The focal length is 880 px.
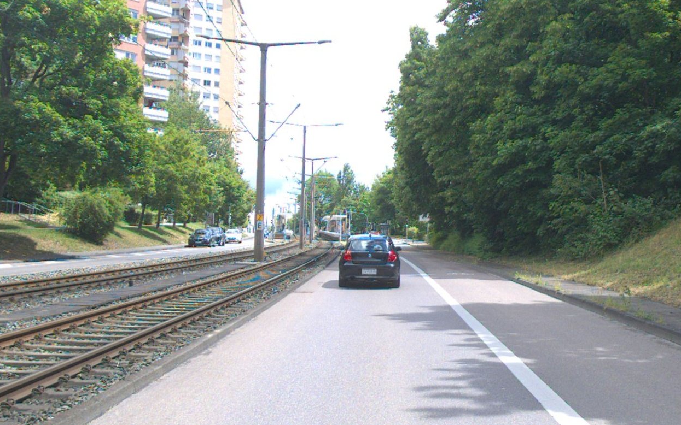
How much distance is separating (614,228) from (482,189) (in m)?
16.8

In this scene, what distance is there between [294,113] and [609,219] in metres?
18.0

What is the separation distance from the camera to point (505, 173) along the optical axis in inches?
1521

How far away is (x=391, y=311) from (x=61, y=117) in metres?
25.4

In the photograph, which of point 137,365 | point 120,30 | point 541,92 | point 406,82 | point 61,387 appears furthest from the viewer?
point 406,82

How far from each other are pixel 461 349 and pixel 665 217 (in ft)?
68.0

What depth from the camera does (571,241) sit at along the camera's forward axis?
3329 cm

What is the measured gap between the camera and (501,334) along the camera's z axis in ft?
44.2

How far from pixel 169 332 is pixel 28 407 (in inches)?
206

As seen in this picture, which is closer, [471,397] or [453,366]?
[471,397]

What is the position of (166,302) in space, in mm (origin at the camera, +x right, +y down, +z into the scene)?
(-3697, 1836, 19264)

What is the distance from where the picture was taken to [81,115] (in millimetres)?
40920

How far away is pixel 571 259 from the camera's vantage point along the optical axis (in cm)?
3337

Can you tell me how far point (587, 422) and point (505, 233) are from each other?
135ft

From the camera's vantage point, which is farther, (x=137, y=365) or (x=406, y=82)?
(x=406, y=82)

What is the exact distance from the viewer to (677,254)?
75.7 feet

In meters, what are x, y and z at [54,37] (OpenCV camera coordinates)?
(-13.53, -7.91, 43.62)

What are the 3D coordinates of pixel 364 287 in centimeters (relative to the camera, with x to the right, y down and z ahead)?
(67, 200, 2472)

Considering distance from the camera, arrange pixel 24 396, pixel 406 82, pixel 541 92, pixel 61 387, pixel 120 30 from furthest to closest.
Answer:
pixel 406 82
pixel 120 30
pixel 541 92
pixel 61 387
pixel 24 396

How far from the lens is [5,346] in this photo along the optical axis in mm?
11280

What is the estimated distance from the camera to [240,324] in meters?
14.1

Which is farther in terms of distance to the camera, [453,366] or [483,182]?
[483,182]

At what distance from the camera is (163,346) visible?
467 inches
